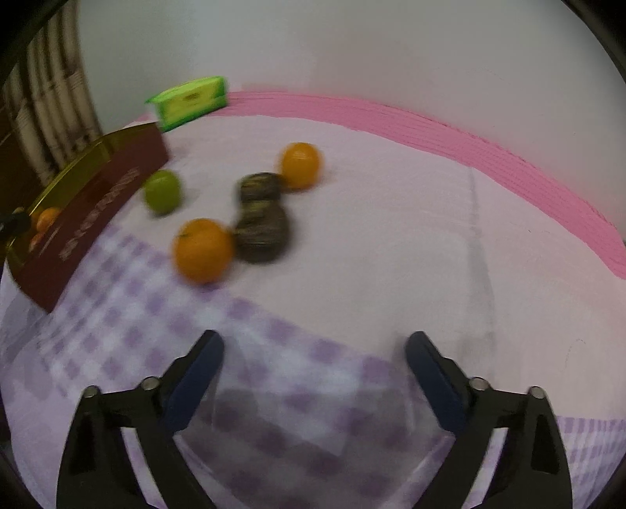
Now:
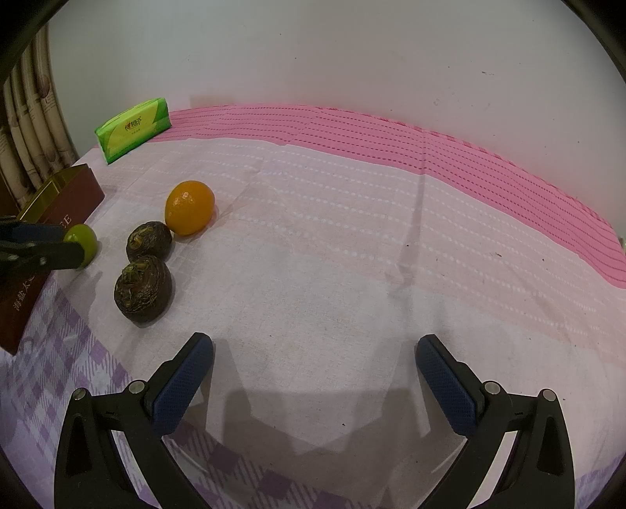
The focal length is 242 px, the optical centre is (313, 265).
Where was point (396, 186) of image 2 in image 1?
[454, 173]
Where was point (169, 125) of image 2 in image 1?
[226, 104]
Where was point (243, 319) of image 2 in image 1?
[367, 255]
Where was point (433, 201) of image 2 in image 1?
[481, 187]
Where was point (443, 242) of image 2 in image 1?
[493, 217]
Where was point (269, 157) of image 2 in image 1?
[347, 138]
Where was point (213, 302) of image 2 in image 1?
[336, 241]
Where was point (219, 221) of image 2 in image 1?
[322, 181]
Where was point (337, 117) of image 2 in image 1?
[391, 113]
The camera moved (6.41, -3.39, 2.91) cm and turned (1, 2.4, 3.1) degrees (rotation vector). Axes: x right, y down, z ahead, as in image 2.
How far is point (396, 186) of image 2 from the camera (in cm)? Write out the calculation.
Same point in image 1: (454, 173)
Lens distortion: too large to triangulate
Depth by eye ≈ 19.3 cm
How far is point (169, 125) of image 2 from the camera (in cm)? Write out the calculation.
Same point in image 1: (226, 104)
Lens distortion: too large to triangulate
Depth by eye ≈ 31.7 cm
